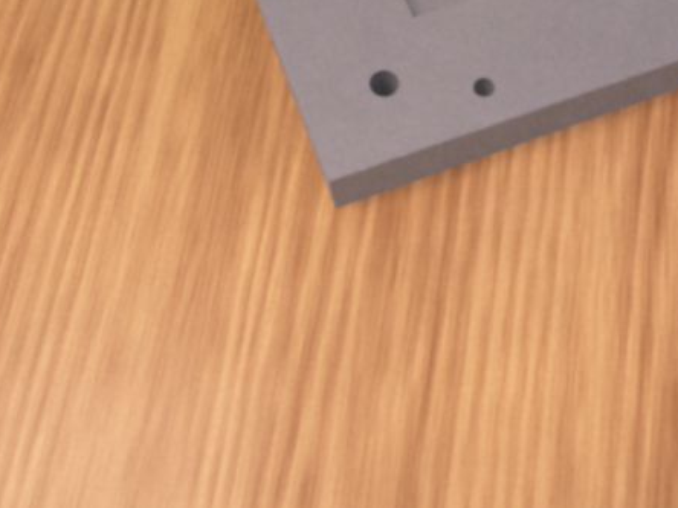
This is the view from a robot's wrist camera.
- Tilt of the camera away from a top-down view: 20°
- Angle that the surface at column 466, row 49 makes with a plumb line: 90°
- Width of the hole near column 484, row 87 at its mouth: 8 millimeters
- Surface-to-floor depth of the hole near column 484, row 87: 10 millimeters
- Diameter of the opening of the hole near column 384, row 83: 11 millimeters
